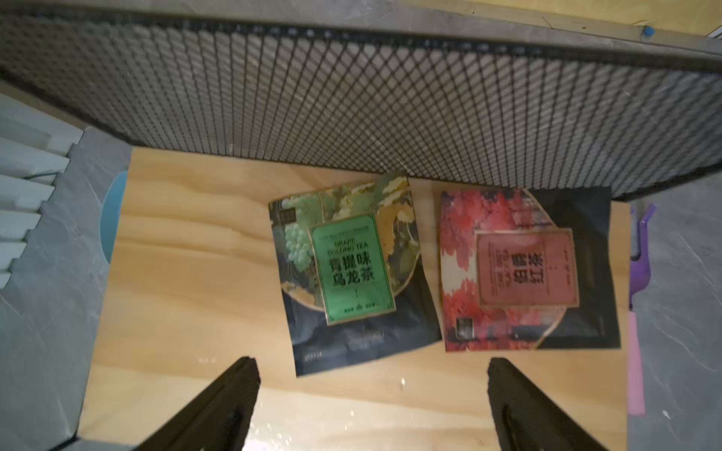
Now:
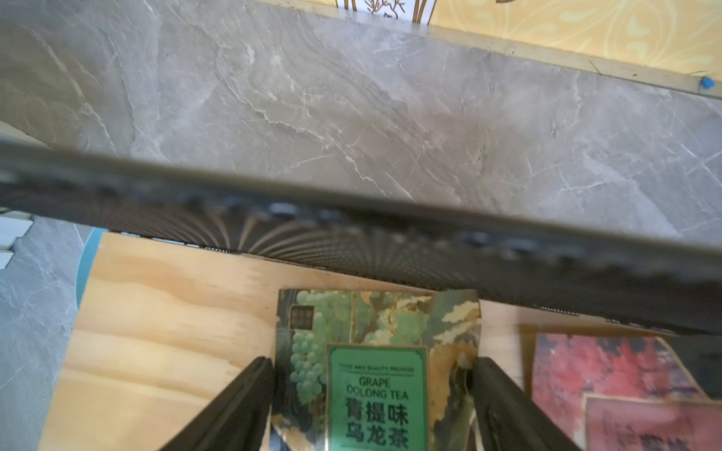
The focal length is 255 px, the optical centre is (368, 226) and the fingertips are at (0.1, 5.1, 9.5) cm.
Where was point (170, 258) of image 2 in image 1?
[184, 162]
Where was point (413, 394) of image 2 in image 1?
[370, 242]
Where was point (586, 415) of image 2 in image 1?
[476, 246]
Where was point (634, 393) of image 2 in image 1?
[507, 227]
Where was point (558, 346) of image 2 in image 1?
[455, 199]
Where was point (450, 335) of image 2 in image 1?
[389, 199]
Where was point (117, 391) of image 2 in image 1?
[157, 253]
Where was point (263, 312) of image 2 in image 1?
[259, 194]
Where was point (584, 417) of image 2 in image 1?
[476, 247]
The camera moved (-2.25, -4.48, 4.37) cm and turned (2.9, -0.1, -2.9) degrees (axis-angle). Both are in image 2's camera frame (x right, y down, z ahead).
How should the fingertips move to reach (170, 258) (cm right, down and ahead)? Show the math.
Same point in image 1: (184, 162)
Lens distortion: small, but non-square pixels can throw off triangulation
Depth by eye ~ 10.2 cm
Right of the camera = (x - centre x) * depth / focal length = (170 - 368) * 10.2 / 255 = -7.9 cm
Down from the camera = (y - centre y) * depth / focal length = (258 - 226) * 10.2 / 255 = 1.3 cm
From the fingertips = (right, down, depth) - fingertips = (-7.9, 1.3, 10.2) - (0.1, 5.1, 9.5) = (-8.0, -3.8, 0.7) cm
Between the fingers? no
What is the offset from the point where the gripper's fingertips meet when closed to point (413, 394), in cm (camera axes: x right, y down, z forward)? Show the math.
Same point in image 1: (370, 242)
Lens distortion: small
Without the rotation = (370, 242) rotated by (-2.9, 0.1, 2.9) degrees = (369, 255)
Parallax in y = 255 - 394 = -139 px
Pixels from centre = 255 - 226 = 29 px
Depth = (focal length * move down - pixels from centre * move ahead) / parallax = (255 * (-4.48) - 29 * 4.37) / (-139) = (-1142.4 - 126.73) / (-139) = -1269.13 / (-139) = 9.1 cm
Right of the camera ~ 1.6 cm
Down from the camera ~ 5.6 cm
From the fingertips = (right, down, depth) - fingertips = (1.6, 5.6, 9.1) - (0.1, 5.1, 9.5) = (1.5, 0.5, -0.4) cm
Between the fingers? yes
